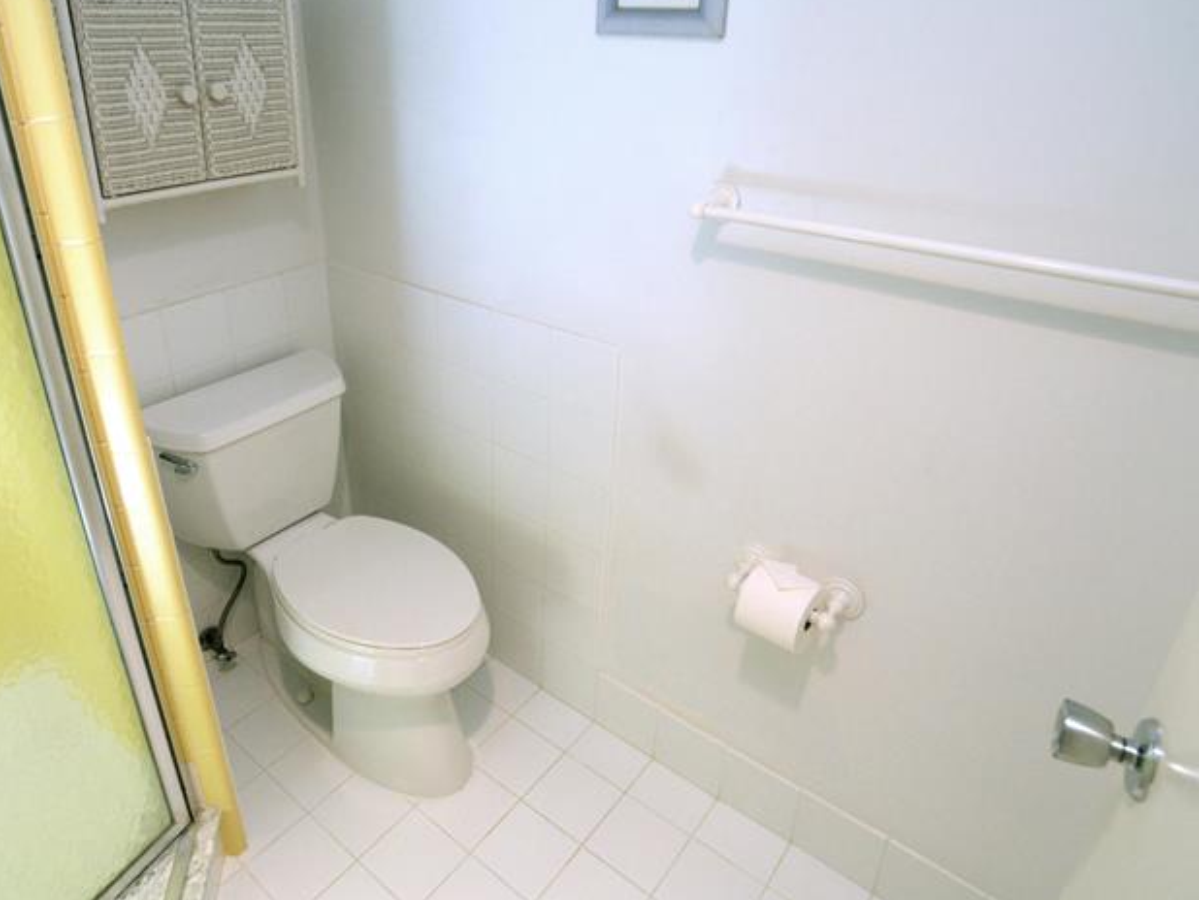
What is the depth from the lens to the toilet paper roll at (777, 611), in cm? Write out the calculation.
Edge pixels: (734, 586), (813, 622)
Actual size across the view ~ 14.2 cm
Size in pixels = sqrt((813 - 734)**2 + (622 - 586)**2) = 87 px
Focal length ~ 770 px
Depth = focal length * actual size / size in pixels = 770 * 14.2 / 87 = 125.7 cm
